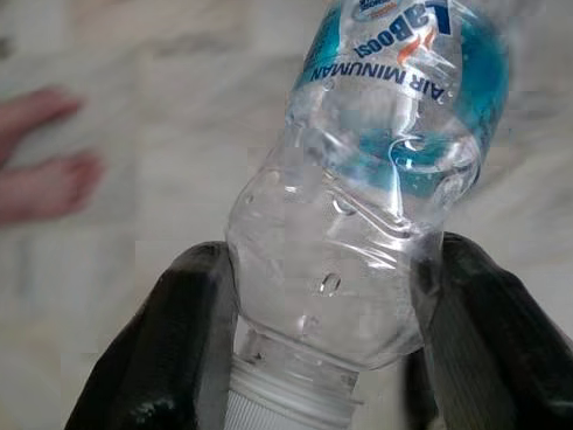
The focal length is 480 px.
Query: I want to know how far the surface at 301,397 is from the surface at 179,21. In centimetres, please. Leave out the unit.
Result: 86.3
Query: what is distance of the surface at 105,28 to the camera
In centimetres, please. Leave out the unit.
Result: 85.8
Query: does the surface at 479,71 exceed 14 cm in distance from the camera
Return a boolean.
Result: false
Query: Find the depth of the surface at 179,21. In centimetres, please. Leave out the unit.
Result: 84.3
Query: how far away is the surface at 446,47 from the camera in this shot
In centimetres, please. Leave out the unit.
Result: 10.1
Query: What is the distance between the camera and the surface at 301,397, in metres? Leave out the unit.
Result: 0.092
